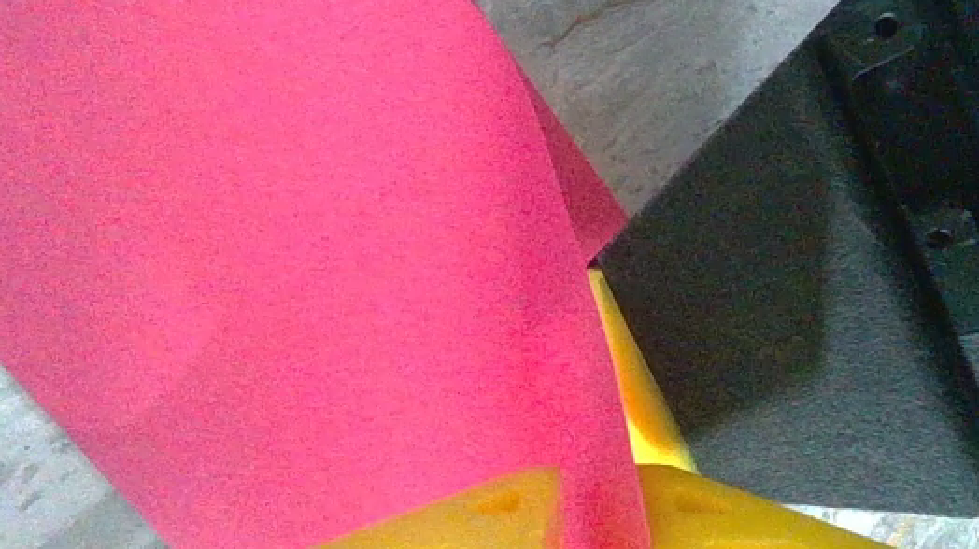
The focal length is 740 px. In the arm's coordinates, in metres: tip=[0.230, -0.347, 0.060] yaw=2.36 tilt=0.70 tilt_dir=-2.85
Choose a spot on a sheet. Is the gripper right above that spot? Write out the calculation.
Sheet: pixel (260, 197)
Spot straight below the gripper: (507, 461)
Error right in the image ≈ -0.044 m
Error up in the image ≈ 0.045 m
Image right, in the arm's axes = (cos(yaw), sin(yaw)) = (cos(2.36), sin(2.36)) = (-0.710, 0.704)
Image up, in the arm's axes = (-sin(yaw), cos(yaw)) = (-0.704, -0.710)
Move = error right × image right + error up × image up = -0.044 × (-0.710, 0.704) + 0.045 × (-0.704, -0.710) = (0.000, -0.063) m
Goal = tip + move = (0.230, -0.347) + (0.000, -0.063) = (0.230, -0.410) m
Length of the move = √(0.000² + (-0.063)²) = 0.063 m
Lined up (within 0.02 m)? 0.063 ≥ 0.02, so no
